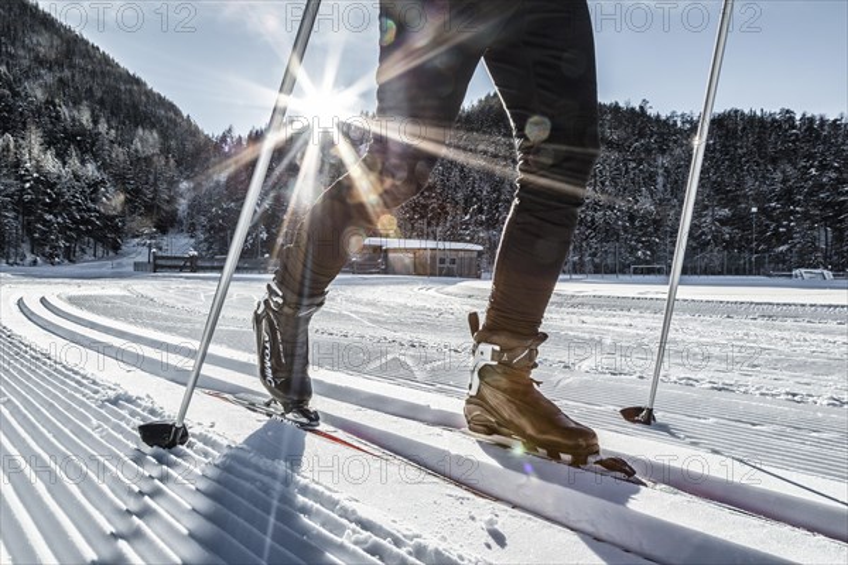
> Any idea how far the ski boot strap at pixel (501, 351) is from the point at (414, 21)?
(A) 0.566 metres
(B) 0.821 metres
(A)
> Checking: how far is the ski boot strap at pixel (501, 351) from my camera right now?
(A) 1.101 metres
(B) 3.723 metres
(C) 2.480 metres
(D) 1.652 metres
(A)
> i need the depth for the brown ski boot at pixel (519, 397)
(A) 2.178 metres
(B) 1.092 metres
(B)
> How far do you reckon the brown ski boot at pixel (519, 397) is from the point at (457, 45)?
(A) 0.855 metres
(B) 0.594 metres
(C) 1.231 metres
(B)
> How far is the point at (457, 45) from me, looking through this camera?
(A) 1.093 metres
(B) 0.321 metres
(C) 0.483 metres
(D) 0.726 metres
(A)
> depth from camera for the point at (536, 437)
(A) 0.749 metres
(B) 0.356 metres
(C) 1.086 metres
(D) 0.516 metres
(C)
